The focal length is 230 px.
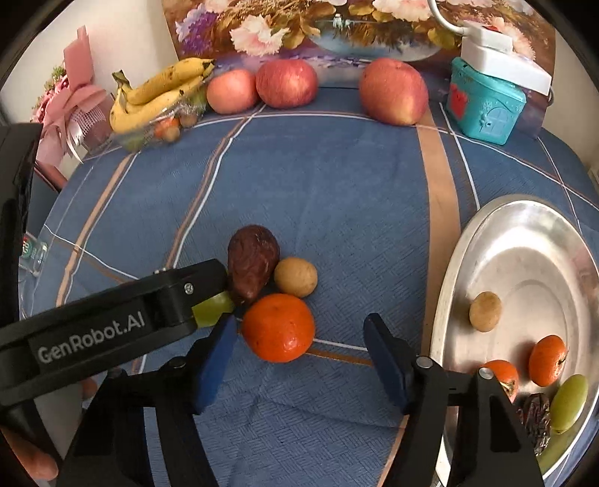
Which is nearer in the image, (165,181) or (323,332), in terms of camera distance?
(323,332)

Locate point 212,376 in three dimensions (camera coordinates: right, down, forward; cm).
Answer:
(-3.3, 4.6, 7.6)

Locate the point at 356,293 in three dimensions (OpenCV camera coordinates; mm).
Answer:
(36, 22, 139)

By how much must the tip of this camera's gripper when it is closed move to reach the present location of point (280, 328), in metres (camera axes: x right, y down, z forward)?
(-0.010, -0.002, -0.020)

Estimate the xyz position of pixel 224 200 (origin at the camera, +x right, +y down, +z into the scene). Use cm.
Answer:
(-6.5, -5.0, 19.0)

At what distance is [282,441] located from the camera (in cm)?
10.8

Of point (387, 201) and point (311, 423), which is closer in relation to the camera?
point (311, 423)

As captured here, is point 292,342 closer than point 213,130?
Yes

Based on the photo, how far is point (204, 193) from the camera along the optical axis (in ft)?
0.654

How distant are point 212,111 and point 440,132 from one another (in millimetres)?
306

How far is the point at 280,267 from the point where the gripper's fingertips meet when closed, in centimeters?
3.3

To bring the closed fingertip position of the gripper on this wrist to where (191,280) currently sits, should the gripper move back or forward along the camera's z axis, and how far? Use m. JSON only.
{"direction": "back", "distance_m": 0.031}

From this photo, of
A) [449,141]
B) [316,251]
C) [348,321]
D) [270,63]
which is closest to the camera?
[348,321]

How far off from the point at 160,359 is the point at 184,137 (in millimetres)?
275

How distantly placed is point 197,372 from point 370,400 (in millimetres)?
98

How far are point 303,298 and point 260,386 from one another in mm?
63

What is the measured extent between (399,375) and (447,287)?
0.060 metres

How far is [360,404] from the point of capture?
0.111 metres

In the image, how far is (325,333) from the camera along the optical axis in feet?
0.435

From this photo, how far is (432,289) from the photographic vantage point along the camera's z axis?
129 mm

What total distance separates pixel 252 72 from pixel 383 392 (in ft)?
1.206

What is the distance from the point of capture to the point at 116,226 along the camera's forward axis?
0.214 m

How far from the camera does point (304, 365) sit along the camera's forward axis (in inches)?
5.00

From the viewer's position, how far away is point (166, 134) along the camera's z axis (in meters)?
0.246

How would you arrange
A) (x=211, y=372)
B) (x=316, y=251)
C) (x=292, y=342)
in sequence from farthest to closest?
1. (x=316, y=251)
2. (x=292, y=342)
3. (x=211, y=372)

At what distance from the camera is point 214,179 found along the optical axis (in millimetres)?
204

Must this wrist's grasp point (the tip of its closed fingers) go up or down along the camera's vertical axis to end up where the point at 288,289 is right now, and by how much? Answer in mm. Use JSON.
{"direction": "up", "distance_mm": 18}
